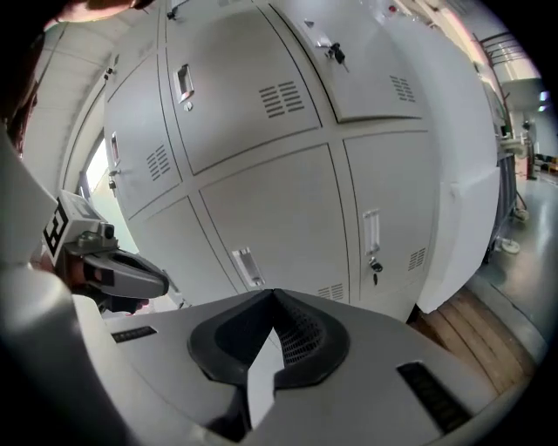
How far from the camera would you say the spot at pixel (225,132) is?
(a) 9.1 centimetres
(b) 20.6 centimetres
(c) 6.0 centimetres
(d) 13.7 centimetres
(b)

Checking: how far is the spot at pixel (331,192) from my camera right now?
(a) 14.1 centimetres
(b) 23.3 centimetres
(b)

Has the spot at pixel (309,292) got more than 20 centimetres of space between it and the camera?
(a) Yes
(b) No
(a)

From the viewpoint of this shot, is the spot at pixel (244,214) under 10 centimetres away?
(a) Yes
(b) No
(b)

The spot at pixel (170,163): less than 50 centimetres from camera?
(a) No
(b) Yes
(b)

